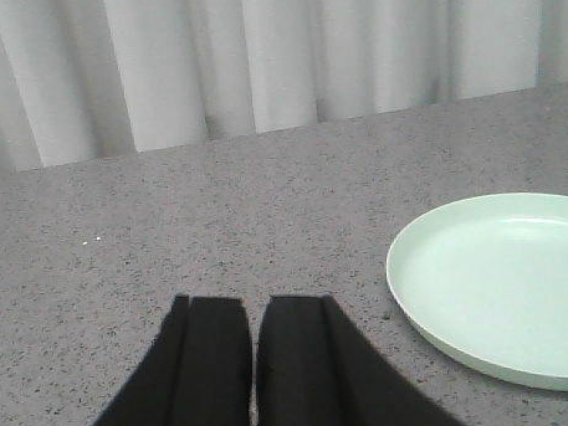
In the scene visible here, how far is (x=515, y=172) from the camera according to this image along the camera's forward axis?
1.753 ft

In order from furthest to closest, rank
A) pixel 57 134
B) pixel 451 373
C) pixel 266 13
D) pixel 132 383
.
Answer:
pixel 57 134 → pixel 266 13 → pixel 451 373 → pixel 132 383

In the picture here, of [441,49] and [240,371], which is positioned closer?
[240,371]

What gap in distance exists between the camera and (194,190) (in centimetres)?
58.0

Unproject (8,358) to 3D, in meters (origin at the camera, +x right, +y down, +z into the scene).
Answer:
(-0.183, 0.097, 0.403)

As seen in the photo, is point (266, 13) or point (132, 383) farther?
point (266, 13)

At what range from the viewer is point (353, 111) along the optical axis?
71.5 cm

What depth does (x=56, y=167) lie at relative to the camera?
67.3 cm

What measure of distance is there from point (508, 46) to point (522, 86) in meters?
0.050

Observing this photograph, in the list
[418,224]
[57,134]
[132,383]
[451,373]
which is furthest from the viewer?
[57,134]

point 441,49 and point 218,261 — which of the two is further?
point 441,49

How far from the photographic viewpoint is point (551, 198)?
0.454 m

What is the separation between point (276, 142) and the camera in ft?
2.158

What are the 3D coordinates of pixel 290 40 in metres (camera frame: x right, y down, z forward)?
(0.006, -0.183, 0.643)

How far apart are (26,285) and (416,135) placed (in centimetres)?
39.3

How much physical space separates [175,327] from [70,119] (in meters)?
0.614

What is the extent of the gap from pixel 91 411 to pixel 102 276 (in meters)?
0.139

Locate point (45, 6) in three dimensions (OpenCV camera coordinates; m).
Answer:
(-0.243, -0.210, 0.610)

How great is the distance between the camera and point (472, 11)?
67.0 cm

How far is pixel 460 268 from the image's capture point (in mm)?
424

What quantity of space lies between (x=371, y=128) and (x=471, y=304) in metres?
0.305

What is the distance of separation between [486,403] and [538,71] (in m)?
0.492

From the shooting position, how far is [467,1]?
66.8cm
